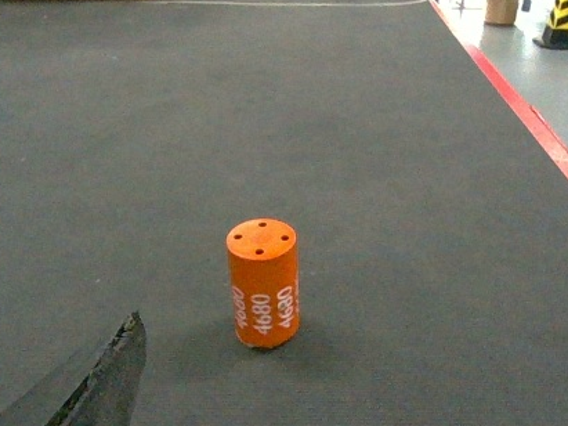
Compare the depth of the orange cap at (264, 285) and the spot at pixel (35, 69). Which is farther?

The spot at pixel (35, 69).

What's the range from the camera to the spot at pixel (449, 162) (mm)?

Roughly 627 millimeters.

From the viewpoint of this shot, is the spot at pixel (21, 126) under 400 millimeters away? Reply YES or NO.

NO.

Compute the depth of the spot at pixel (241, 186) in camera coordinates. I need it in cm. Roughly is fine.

Roughly 58 centimeters.

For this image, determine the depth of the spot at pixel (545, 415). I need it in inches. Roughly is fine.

Roughly 13 inches.

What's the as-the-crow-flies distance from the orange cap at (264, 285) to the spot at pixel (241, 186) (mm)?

Roughly 246 millimeters.

